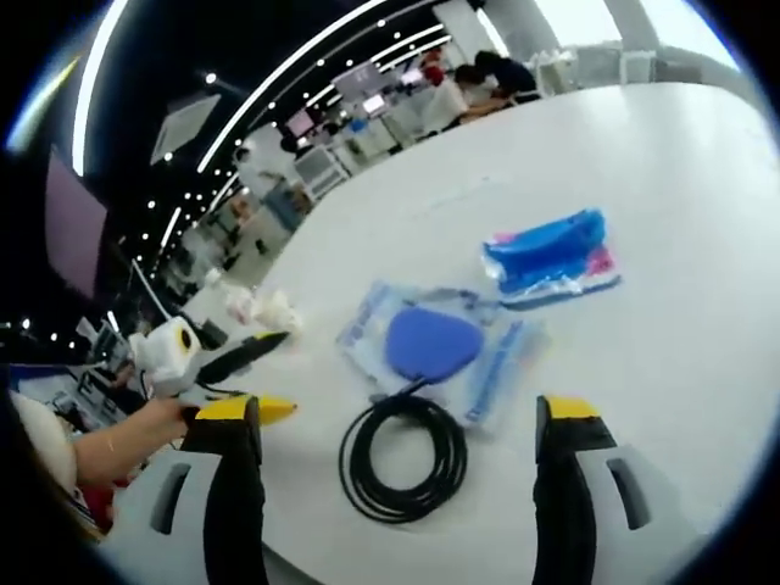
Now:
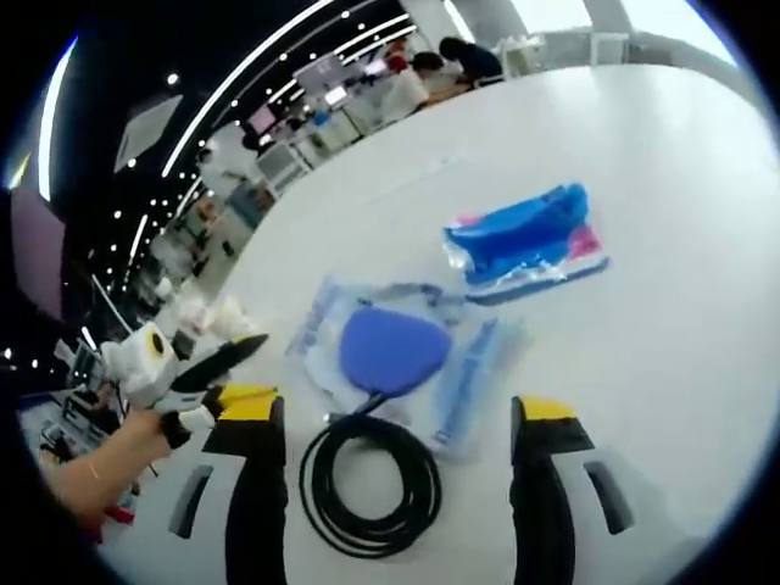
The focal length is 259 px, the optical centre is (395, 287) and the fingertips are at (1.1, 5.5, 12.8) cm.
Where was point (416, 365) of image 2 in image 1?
[453, 356]
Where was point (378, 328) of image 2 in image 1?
[421, 325]
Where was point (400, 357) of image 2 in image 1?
[440, 350]
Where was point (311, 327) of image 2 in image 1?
[360, 321]
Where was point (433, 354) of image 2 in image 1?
[468, 348]
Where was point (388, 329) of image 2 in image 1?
[429, 326]
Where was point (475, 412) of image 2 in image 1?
[502, 395]
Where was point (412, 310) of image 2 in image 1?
[451, 311]
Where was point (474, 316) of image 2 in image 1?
[504, 318]
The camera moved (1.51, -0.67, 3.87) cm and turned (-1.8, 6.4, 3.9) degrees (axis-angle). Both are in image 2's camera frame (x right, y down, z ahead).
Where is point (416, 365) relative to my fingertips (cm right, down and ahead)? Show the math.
In image 1: (453, 356)
Lens distortion: small
Corrected for the turn = (453, 356) rotated by (1.8, -6.4, -3.9) degrees = (427, 343)
Disparity in y = 343 - 365 = -22 px
Pixels from centre = 343 - 287 = 56 px
Depth = (focal length × move down - pixels from centre × move ahead) / disparity = (259 × (-0.67) - 56 × 3.87) / (-22) = (-173.53 - 216.72) / (-22) = -390.25 / (-22) = 17.7 cm
Right of the camera = (x - centre x) × depth / focal length = (416 - 395) × 17.7 / 259 = 1.4 cm
Down from the camera = (y - centre y) × depth / focal length = (365 - 287) × 17.7 / 259 = 5.3 cm
From the fingertips = (right, down, depth) - fingertips = (1.4, 5.3, 17.7) - (1.1, 5.5, 12.8) = (0.3, -0.2, 4.9) cm
Between the fingers? no
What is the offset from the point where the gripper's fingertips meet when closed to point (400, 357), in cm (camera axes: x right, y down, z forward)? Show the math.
In image 1: (440, 350)
Lens distortion: small
Corrected for the turn = (440, 350) rotated by (1.8, -6.4, -3.9) degrees = (414, 338)
Disparity in y = 338 - 357 = -19 px
Pixels from centre = 338 - 287 = 51 px
Depth = (focal length × move down - pixels from centre × move ahead) / disparity = (259 × (-0.67) - 51 × 3.87) / (-19) = (-173.53 - 197.37) / (-19) = -370.9 / (-19) = 19.5 cm
Right of the camera = (x - centre x) × depth / focal length = (400 - 395) × 19.5 / 259 = 0.4 cm
Down from the camera = (y - centre y) × depth / focal length = (357 - 287) × 19.5 / 259 = 5.3 cm
From the fingertips = (right, down, depth) - fingertips = (0.4, 5.3, 19.5) - (1.1, 5.5, 12.8) = (-0.7, -0.2, 6.7) cm
Between the fingers? no
